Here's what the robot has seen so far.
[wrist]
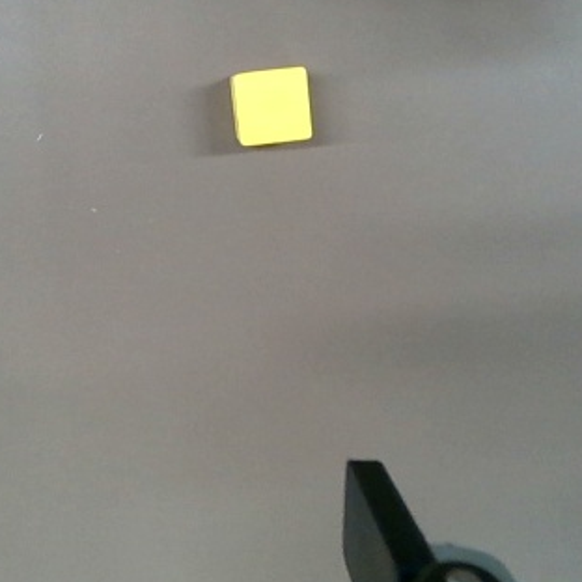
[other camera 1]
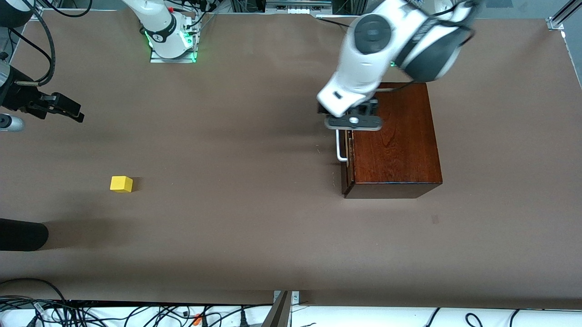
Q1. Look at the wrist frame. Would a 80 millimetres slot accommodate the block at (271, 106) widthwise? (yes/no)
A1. Yes.

